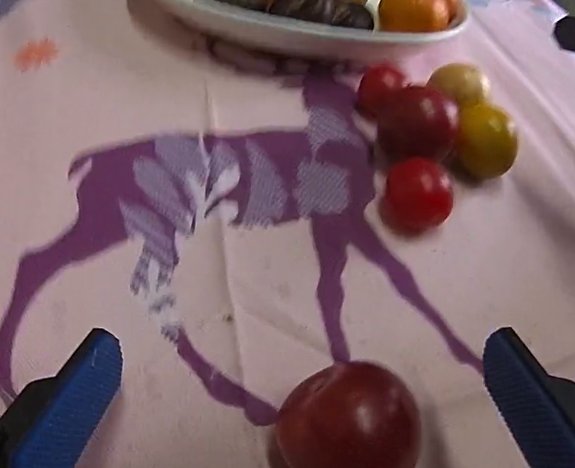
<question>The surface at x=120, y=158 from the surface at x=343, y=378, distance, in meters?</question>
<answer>I'd say 0.134 meters.</answer>
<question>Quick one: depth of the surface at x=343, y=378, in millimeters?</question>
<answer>The surface at x=343, y=378 sits about 114 millimeters away.</answer>
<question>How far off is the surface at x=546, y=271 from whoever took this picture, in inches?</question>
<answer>About 7.3 inches.</answer>
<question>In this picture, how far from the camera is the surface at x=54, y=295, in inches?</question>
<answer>Close to 5.5 inches.</answer>
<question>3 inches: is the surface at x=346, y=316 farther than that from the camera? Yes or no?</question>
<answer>yes</answer>
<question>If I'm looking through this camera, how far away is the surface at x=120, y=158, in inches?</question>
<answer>The camera is 7.3 inches from the surface at x=120, y=158.</answer>
